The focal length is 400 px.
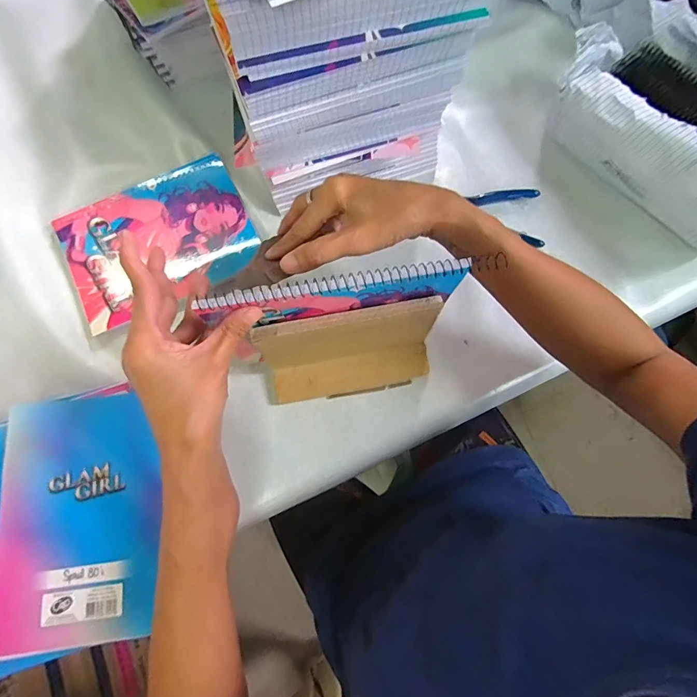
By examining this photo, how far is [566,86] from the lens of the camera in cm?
44.0

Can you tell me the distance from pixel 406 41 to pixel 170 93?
0.342 meters

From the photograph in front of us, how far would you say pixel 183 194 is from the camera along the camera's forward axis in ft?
1.513

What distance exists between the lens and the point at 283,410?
0.411 meters

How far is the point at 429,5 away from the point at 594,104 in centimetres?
24.0

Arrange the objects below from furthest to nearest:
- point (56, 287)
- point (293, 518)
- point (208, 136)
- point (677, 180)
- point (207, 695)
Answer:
1. point (293, 518)
2. point (208, 136)
3. point (56, 287)
4. point (677, 180)
5. point (207, 695)

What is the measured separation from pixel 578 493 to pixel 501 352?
95.6 cm

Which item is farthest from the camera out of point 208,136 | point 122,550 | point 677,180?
point 208,136

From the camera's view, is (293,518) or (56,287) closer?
(56,287)

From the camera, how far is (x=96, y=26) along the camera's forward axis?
0.531 m

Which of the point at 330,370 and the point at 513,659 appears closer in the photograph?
the point at 513,659

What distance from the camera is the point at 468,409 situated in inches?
16.46

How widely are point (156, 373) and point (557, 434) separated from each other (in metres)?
1.215

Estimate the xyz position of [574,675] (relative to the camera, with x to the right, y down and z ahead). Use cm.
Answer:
(10.5, 15.2, 18.8)

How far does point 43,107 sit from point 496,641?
711 millimetres

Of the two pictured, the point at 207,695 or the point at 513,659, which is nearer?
the point at 513,659

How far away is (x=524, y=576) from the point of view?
0.877ft

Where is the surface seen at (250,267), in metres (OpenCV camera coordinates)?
(-0.085, -0.070, 0.352)

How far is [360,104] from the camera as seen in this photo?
0.368 m

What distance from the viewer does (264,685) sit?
3.537ft

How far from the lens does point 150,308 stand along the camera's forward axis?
271 millimetres

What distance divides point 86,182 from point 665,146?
2.069 feet

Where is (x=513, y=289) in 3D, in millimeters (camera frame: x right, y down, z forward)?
(134, -48, 328)
